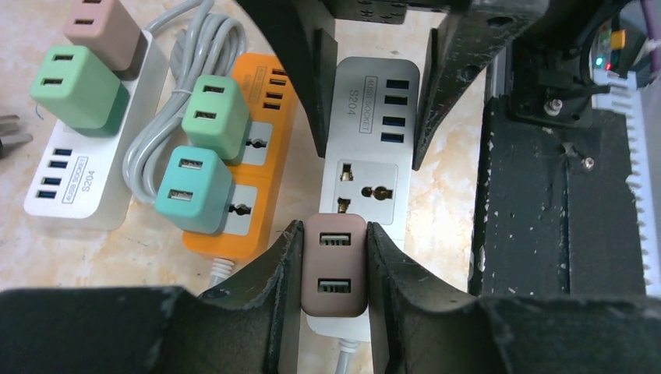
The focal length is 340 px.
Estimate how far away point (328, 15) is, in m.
0.167
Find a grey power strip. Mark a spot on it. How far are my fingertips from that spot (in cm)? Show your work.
Where the fingertips would meet: at (336, 230), depth ≈ 14.9 cm
Grey power strip: at (365, 185), depth ≈ 18.4 cm
Forward = object depth - fingertip depth = 18.4 - 14.9 = 3.5 cm
Right of the fingertips ≈ 1.6 cm
Down from the fingertips ≈ -2.0 cm
Total distance = √(forward² + right² + down²) = √(3.5² + 1.6² + (-2.0)²) = 4.3 cm
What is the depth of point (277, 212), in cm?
25.1
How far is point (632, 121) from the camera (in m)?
0.285
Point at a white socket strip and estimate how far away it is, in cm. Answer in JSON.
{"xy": [79, 192], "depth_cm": 22.0}
